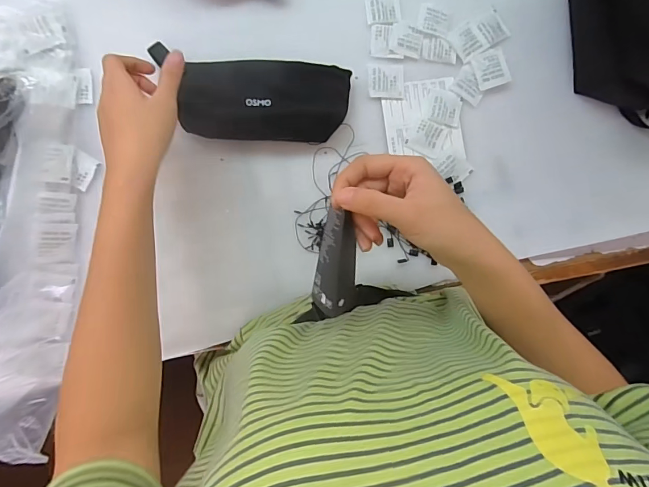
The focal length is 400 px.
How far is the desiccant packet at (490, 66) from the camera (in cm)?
47.3
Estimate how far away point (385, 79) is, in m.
0.469
